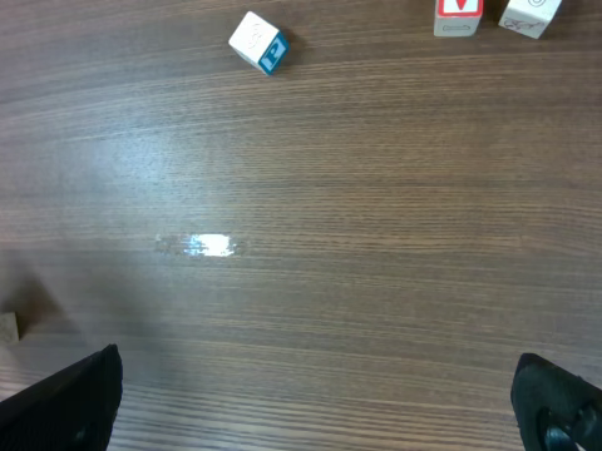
In standard pixel coordinates, does the cream cube located at (x=464, y=20) have a smaller x-coordinate than the blue-marked cube located at (x=258, y=41)?

no

Looking from the camera, where would a wedge on the blue-marked cube located at (x=258, y=41) stop it from drifting sideways into the cream cube located at (x=464, y=20), right or left?

right

